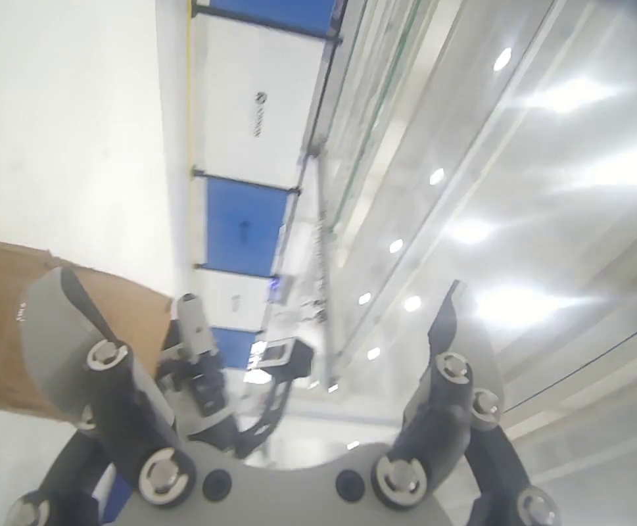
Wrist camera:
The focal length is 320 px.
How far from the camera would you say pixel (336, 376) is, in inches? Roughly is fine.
268in
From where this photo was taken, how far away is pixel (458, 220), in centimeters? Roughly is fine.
489cm
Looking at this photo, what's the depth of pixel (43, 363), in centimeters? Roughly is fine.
7cm
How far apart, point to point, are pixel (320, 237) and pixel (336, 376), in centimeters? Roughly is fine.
302cm
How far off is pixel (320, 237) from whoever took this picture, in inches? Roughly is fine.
268in
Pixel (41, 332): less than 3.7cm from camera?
no
